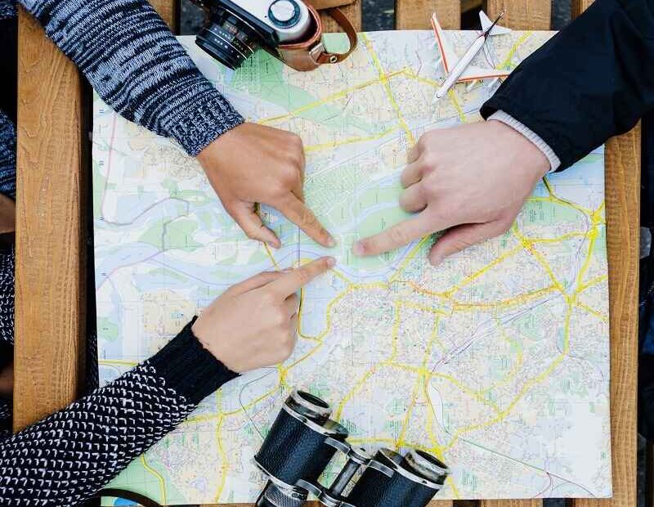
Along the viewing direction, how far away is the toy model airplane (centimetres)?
Around 79.8 centimeters
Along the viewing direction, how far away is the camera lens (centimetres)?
Around 75.0 centimeters
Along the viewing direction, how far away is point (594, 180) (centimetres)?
Around 80.4 centimeters
